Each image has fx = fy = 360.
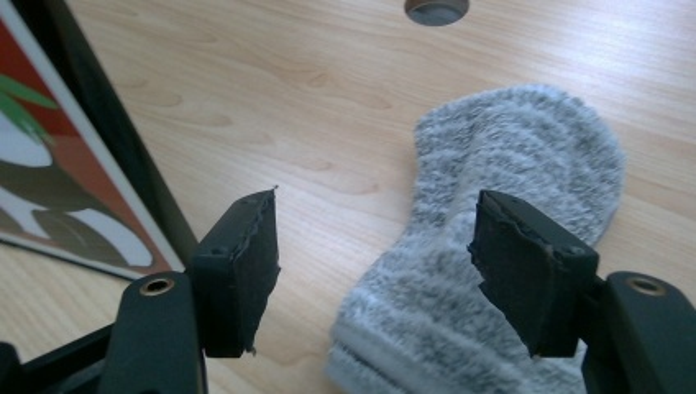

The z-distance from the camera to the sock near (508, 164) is 138 millimetres.
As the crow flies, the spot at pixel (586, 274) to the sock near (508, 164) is 79 millimetres.
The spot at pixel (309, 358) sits 175 millimetres from the camera.
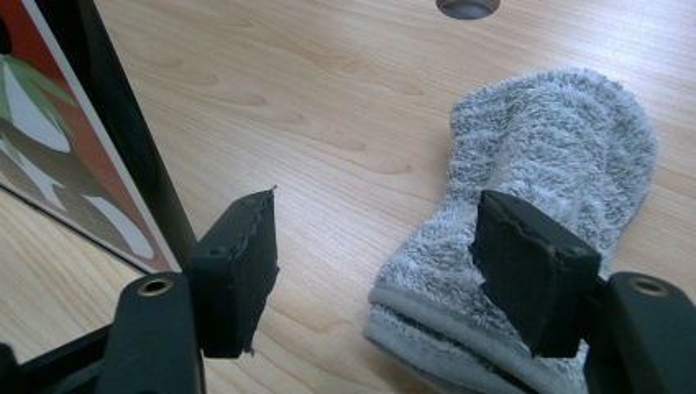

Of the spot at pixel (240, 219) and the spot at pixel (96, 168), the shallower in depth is the spot at pixel (240, 219).
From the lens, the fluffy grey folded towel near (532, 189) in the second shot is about 136 millimetres away.
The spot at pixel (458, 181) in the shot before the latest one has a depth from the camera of 158 millimetres.
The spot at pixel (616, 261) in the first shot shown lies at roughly 174 millimetres from the camera.
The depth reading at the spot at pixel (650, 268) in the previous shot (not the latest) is 171 millimetres.
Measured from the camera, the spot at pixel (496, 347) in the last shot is 113 millimetres away.
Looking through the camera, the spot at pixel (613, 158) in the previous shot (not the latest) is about 157 millimetres away.
